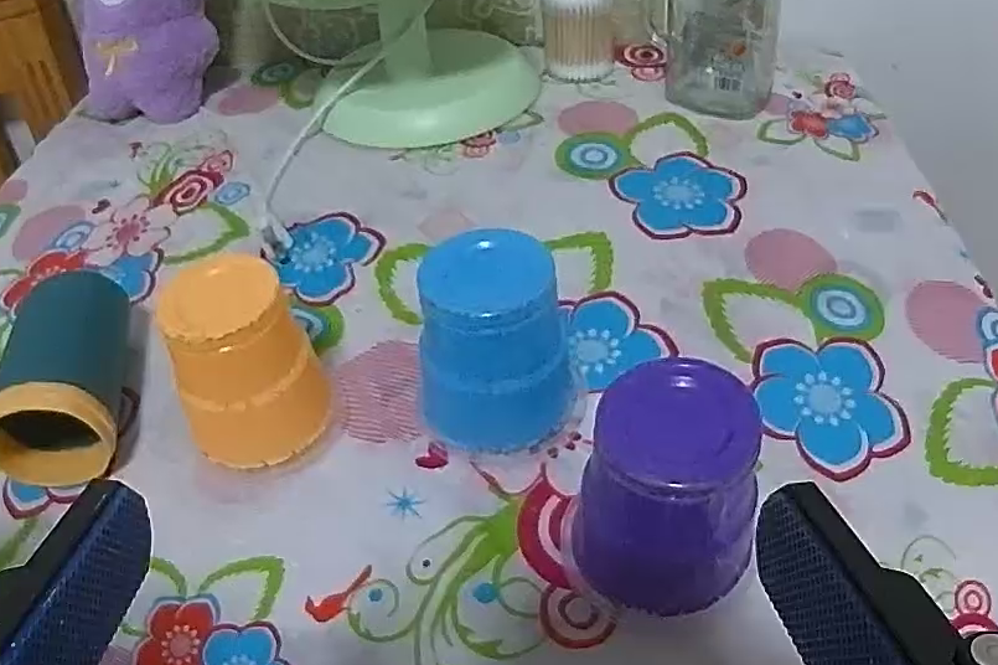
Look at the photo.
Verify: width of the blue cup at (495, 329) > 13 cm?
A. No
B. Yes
A
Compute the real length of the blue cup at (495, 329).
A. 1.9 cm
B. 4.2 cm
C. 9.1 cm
C
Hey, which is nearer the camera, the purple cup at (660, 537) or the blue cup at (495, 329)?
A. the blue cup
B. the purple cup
B
